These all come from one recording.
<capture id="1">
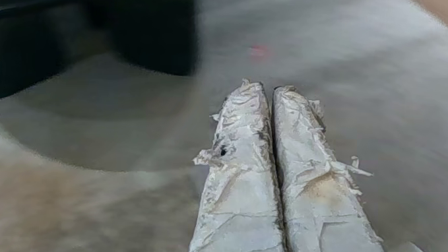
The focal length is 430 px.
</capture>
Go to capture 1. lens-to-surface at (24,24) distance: 101.1 centimetres
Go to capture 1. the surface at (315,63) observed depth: 111.1 centimetres
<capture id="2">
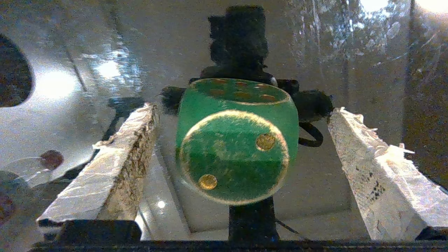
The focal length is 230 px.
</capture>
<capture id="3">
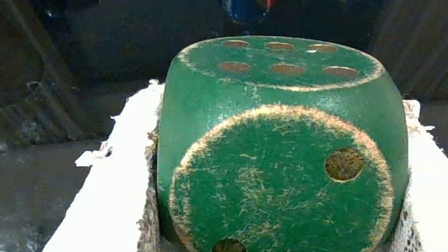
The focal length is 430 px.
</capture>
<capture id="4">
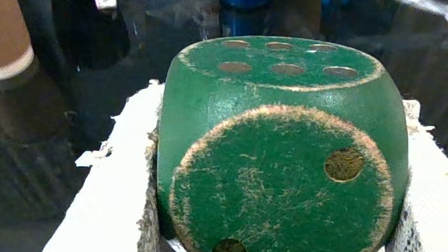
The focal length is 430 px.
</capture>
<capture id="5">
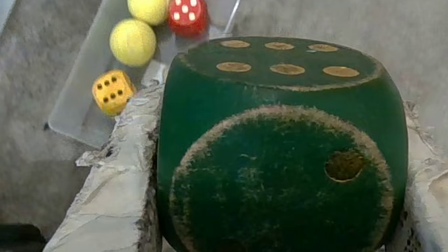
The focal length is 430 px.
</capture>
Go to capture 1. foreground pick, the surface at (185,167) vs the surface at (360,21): the surface at (185,167)
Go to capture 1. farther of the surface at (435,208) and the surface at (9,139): the surface at (9,139)
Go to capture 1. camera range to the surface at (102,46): 122.8 centimetres
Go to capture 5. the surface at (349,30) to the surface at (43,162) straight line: 50.3 centimetres
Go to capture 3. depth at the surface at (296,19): 34.1 centimetres
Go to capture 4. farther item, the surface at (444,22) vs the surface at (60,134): the surface at (444,22)
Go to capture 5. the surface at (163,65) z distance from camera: 64.8 centimetres
